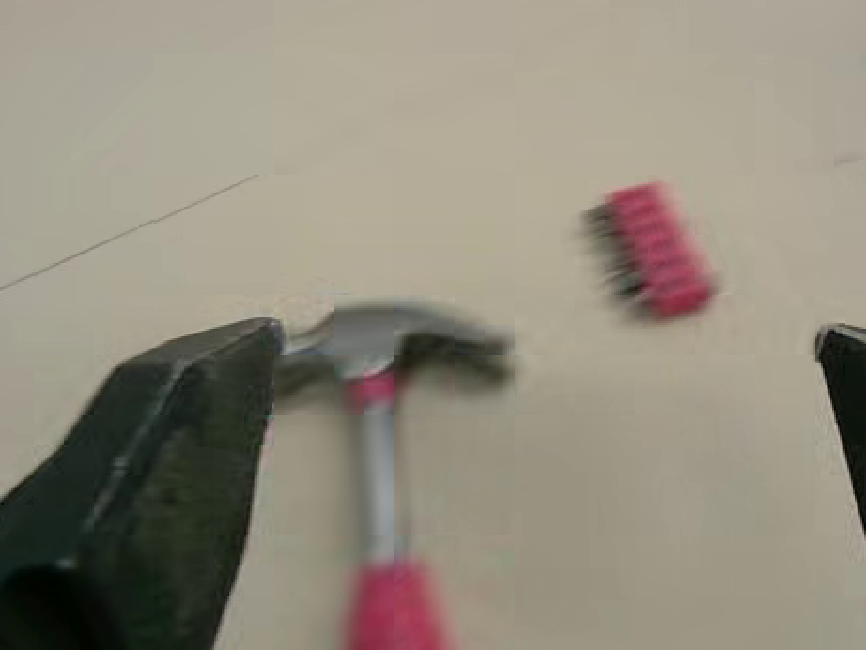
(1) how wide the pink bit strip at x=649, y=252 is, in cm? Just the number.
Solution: 2.8
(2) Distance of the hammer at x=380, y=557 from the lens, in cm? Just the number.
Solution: 17.0
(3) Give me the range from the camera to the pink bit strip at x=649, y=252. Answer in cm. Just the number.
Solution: 22.1
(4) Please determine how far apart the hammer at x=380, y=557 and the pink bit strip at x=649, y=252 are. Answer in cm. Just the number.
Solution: 11.9
